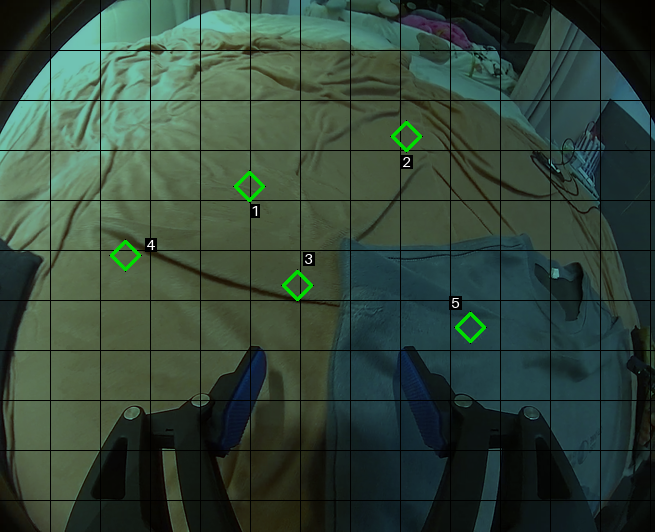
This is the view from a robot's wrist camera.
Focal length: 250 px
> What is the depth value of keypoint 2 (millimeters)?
297 millimetres.
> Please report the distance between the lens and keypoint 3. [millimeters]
160 millimetres.
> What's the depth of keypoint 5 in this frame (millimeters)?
166 millimetres.
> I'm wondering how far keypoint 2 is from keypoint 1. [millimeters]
236 millimetres.
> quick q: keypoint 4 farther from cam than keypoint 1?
No.
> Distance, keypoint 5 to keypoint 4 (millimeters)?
266 millimetres.
